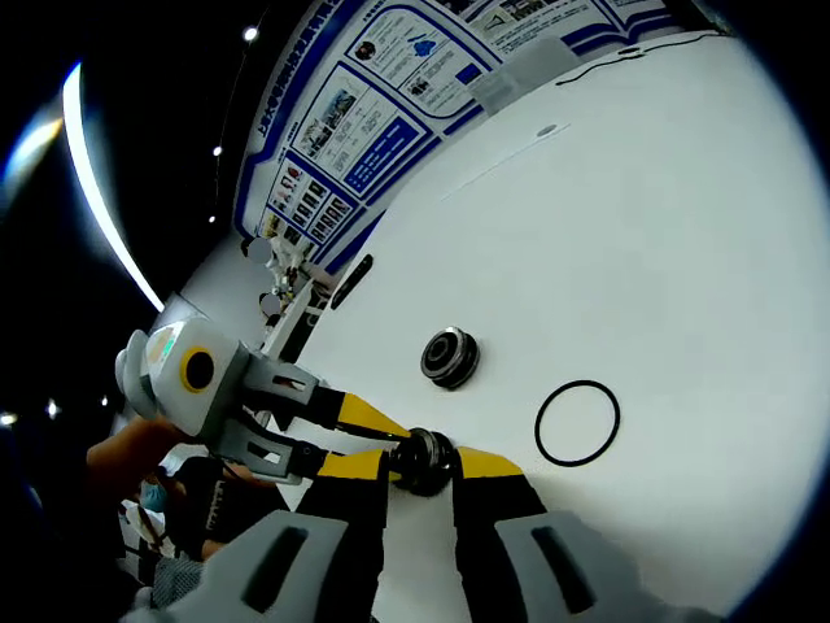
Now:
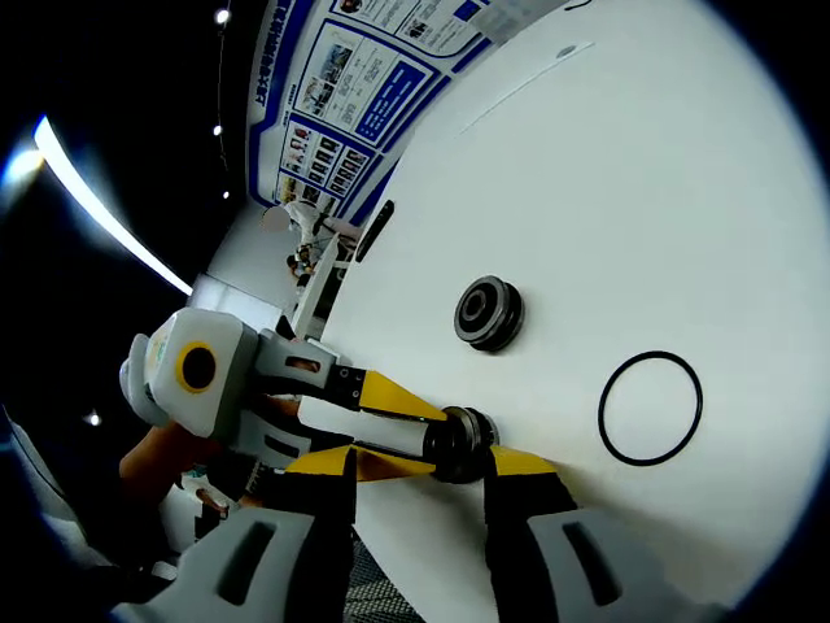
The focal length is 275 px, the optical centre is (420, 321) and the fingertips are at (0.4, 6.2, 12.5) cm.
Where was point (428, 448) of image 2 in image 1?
[395, 460]
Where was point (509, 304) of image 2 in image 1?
[466, 349]
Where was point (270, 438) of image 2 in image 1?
[253, 444]
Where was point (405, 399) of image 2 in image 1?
[377, 418]
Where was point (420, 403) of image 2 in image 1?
[390, 422]
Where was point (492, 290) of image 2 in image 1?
[453, 338]
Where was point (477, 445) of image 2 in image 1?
[435, 460]
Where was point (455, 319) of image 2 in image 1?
[422, 360]
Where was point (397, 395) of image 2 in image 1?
[371, 414]
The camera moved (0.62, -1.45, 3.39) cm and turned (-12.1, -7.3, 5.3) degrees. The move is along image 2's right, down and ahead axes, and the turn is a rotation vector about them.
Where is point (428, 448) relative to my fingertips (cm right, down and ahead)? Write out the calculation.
Same point in image 1: (395, 460)
Lens distortion: too large to triangulate
Depth ≈ 13.7 cm
Right of the camera ≈ 0.5 cm
Down from the camera ≈ 6.8 cm
Offset = (right, down, depth) − fingertips = (0.5, 6.8, 13.7) − (0.4, 6.2, 12.5) = (0.1, 0.6, 1.2) cm
Between the fingers? maybe
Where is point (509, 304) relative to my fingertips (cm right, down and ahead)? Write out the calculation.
Same point in image 1: (466, 349)
Lens distortion: small
With the camera's turn undone = (466, 349) rotated by (12.1, 7.3, -5.3) degrees = (503, 284)
Disparity in y = 284 − 304 = -20 px
Pixels from centre = 284 − 321 = -37 px
Depth = (focal length × move down − pixels from centre × move ahead) ÷ disparity = (275 × (-1.45) − (-37) × 3.39) ÷ (-20) = (-398.75 − (-125.43)) ÷ (-20) = -273.32 ÷ (-20) = 13.7 cm
Right of the camera ≈ 4.6 cm
Down from the camera ≈ -0.9 cm
Offset = (right, down, depth) − fingertips = (4.6, -0.9, 13.7) − (0.4, 6.2, 12.5) = (4.2, -7.1, 1.2) cm
Between the fingers? no
